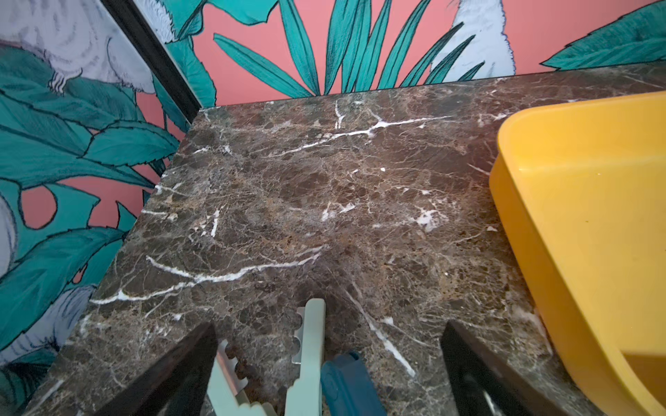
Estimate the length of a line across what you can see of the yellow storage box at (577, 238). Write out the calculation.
Actual size ≈ 22.3 cm
Opposite edges: (577, 102), (577, 384)
Size in the image = 384 − 102 = 282 px
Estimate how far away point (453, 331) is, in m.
0.088
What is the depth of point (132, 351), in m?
0.240
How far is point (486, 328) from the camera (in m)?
0.200
